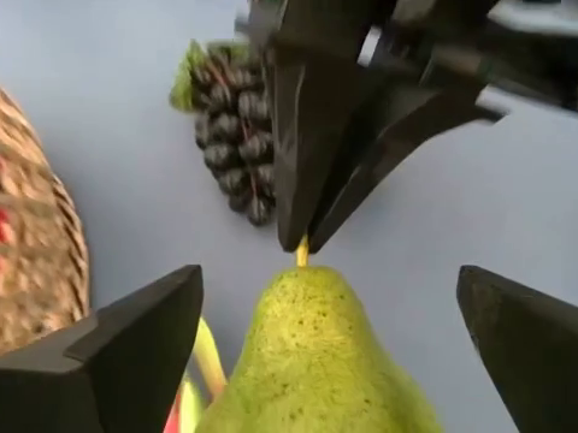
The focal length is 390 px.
What depth does the camera see the spot at (501, 197) at? (in mm) No need to be exact. 260 mm from the camera.
What's the camera depth reading for the spot at (140, 162)? (in mm) No need to be exact. Close to 313 mm.
How much more remote from the camera is the spot at (530, 183) than the spot at (467, 411)? (in mm) No need to be exact. 49 mm farther.
distance the spot at (530, 183) and the spot at (467, 411)
(in mm) No need to be exact. About 154 mm, straight-line.
